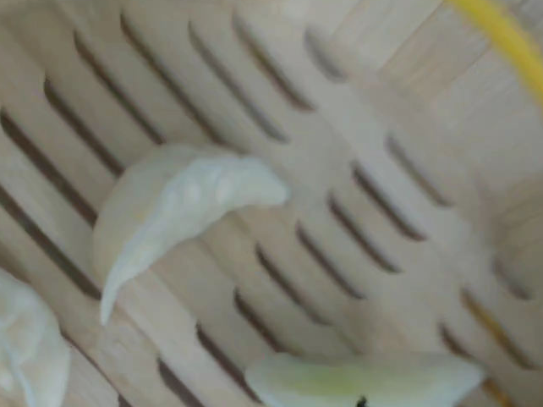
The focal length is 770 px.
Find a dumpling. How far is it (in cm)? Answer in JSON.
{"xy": [189, 184], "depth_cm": 18.2}
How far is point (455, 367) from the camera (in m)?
0.193
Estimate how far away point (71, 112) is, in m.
0.192
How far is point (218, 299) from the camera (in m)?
0.199
